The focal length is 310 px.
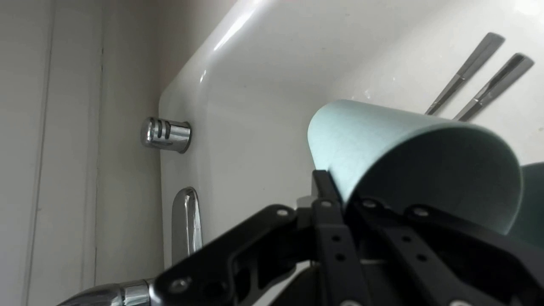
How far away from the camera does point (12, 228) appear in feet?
1.26

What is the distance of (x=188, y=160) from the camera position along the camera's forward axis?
17.03 inches

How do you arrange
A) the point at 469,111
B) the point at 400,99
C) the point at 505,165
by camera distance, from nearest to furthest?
the point at 505,165 < the point at 469,111 < the point at 400,99

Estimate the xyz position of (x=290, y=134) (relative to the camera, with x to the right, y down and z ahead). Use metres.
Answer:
(0.025, -0.033, 0.487)

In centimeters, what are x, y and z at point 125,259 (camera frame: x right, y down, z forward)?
(-20.8, 14.5, 43.5)

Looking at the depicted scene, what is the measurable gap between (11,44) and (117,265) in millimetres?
353

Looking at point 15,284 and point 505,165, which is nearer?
point 505,165

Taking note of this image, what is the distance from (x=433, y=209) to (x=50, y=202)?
0.47 metres

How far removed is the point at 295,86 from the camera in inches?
19.20

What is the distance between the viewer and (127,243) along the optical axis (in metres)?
0.44

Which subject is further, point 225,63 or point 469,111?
point 225,63

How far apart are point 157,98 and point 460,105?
1.505 feet

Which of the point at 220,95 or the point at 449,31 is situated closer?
the point at 449,31

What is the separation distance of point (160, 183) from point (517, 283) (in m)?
0.47

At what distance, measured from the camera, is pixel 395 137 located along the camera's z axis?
12.8 cm

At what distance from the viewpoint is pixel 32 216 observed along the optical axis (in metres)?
0.40

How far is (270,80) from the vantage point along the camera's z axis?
1.536 feet

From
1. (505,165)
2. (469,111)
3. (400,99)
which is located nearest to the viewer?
(505,165)

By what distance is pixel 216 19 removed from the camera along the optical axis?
416 millimetres

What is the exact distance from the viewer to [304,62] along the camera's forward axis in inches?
17.47

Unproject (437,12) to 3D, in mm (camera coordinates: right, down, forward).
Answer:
(192, -169, 370)

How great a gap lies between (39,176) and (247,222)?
432 mm

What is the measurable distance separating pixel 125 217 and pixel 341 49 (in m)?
0.39
